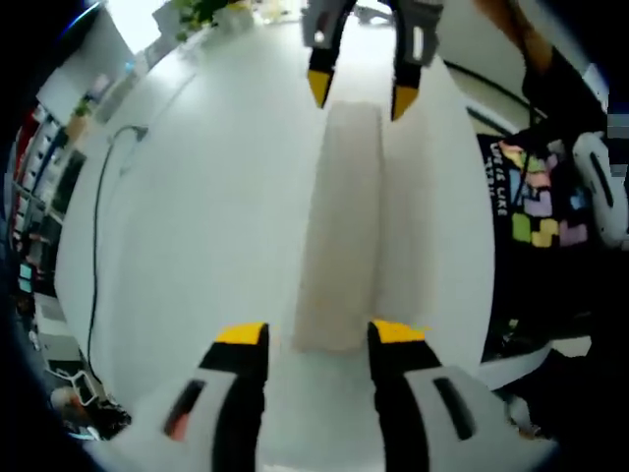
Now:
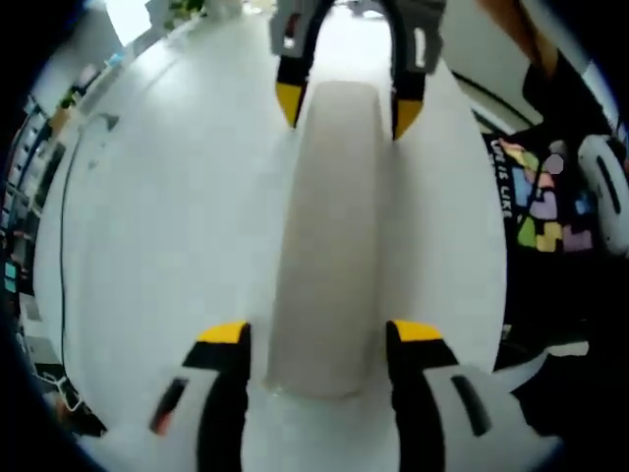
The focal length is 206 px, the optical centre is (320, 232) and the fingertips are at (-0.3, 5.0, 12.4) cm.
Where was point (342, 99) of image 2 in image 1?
[354, 118]
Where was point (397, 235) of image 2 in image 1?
[401, 233]
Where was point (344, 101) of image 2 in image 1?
[355, 120]
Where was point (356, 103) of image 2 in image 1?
[364, 118]
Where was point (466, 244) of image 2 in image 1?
[459, 241]
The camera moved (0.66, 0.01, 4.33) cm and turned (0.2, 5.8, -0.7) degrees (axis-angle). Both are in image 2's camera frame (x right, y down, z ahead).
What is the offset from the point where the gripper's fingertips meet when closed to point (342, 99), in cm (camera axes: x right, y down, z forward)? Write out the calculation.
In image 1: (354, 118)
Lens distortion: too large to triangulate
Depth by eye: about 13.2 cm
Right of the camera: about 1.6 cm
Down from the camera: about -10.0 cm
From the fingertips = (right, down, depth) - fingertips = (1.6, -10.0, 13.2) - (-0.3, 5.0, 12.4) = (1.9, -15.0, 0.8) cm
Between the fingers? no
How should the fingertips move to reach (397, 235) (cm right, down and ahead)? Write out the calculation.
In image 1: (401, 233)
Lens distortion: too large to triangulate
Depth by eye: about 13.5 cm
Right of the camera: about 5.3 cm
Down from the camera: about 0.2 cm
From the fingertips = (right, down, depth) - fingertips = (5.3, 0.2, 13.5) - (-0.3, 5.0, 12.4) = (5.6, -4.8, 1.1) cm
Between the fingers? no
